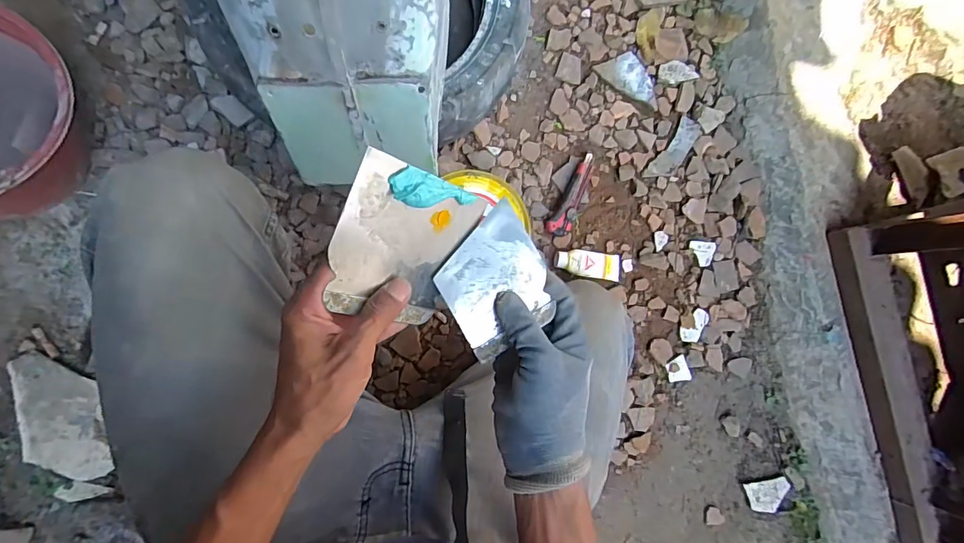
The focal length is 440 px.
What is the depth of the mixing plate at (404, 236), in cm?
34.2
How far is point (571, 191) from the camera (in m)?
0.729
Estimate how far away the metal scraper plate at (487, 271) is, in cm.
37.9
